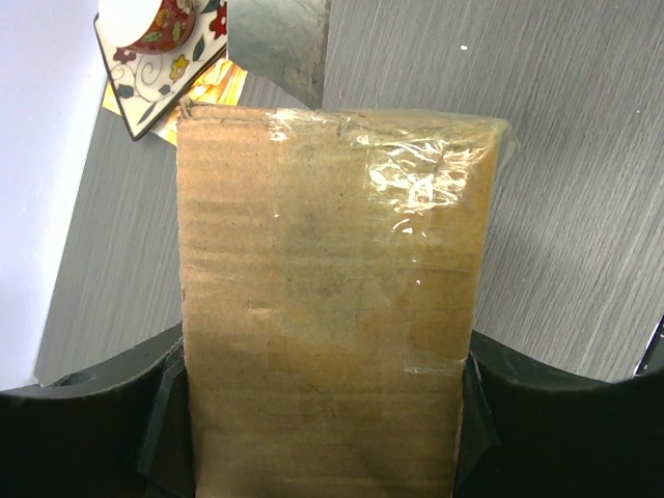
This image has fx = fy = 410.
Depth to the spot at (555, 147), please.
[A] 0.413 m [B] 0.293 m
[B] 0.293 m

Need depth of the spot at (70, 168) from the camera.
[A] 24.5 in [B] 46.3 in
[A] 24.5 in

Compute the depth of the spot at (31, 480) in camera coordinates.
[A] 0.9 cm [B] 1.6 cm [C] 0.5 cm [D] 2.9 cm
[D] 2.9 cm

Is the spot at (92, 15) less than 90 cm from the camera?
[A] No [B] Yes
[B] Yes

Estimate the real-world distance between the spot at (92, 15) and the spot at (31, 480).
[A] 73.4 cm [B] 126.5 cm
[A] 73.4 cm

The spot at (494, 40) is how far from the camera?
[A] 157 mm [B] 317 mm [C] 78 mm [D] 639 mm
[B] 317 mm

